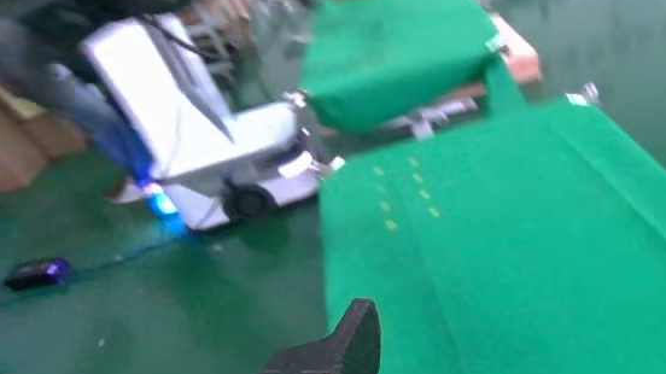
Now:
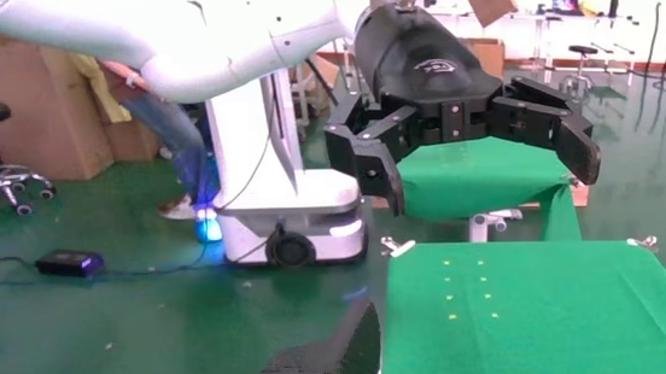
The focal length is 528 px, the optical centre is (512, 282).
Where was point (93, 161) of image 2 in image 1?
[24, 165]
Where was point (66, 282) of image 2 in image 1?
[42, 293]
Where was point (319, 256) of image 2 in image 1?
[278, 201]
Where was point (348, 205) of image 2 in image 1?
[289, 140]
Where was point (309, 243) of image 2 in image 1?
[264, 190]
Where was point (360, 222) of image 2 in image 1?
[308, 155]
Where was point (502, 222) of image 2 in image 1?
[444, 116]
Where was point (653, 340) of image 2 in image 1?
[600, 196]
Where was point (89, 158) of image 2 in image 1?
[19, 163]
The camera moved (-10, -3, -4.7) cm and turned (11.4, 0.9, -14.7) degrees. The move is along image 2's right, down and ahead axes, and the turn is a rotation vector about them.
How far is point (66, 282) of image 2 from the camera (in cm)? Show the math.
In image 1: (42, 293)
Lens distortion: too large to triangulate
Depth ≈ 186.7 cm
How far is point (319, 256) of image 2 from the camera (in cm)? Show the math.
In image 1: (278, 201)
Lens distortion: small
Corrected for the turn = (278, 201) rotated by (-11.4, -0.9, 14.7) degrees = (288, 249)
Shift in x = 288 − 319 = -31 px
Pixels from centre = 288 − 512 = -224 px
Depth = (focal length × move right − pixels from centre × move ahead) ÷ shift = (528 × (-10) − (-224) × (-4.7)) ÷ (-31) = (-5280 − 1052.8) ÷ (-31) = -6332.8 ÷ (-31) = 204.3 cm
